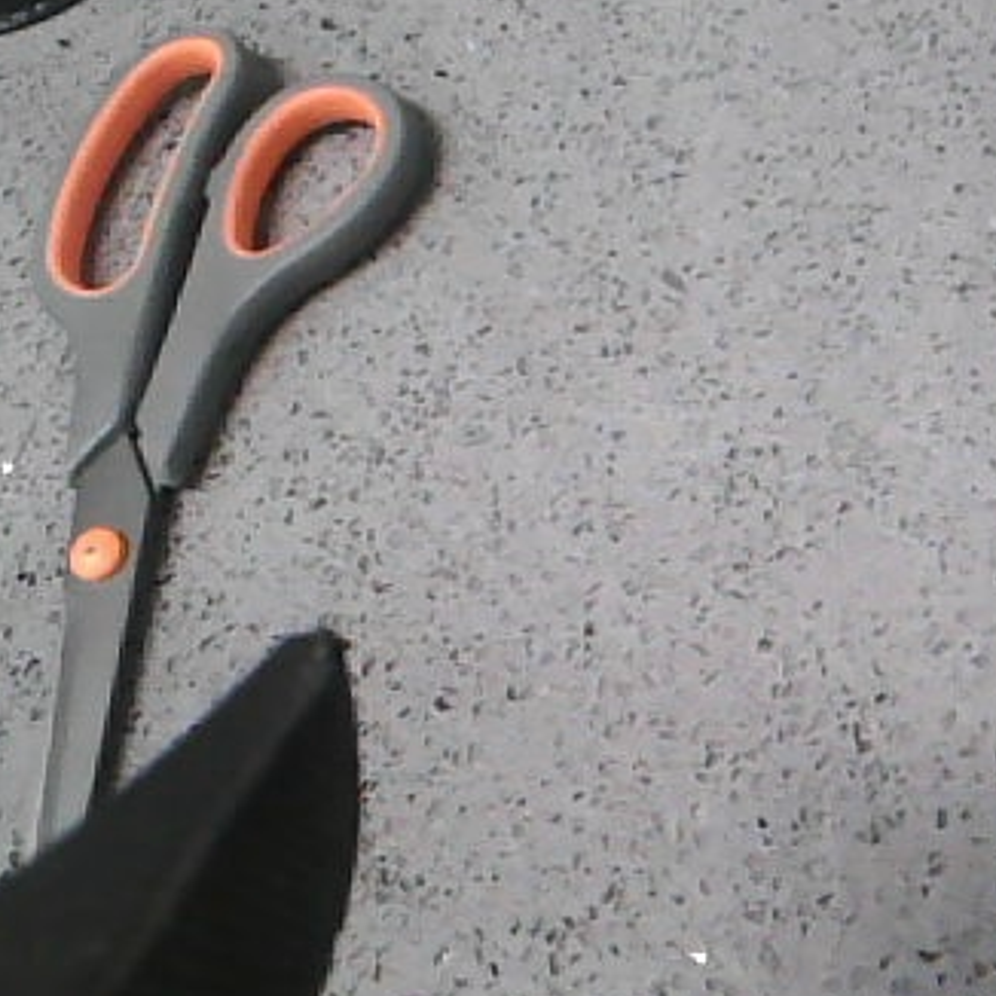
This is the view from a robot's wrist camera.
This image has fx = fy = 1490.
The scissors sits 29.5 centimetres from the camera.
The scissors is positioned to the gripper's left.
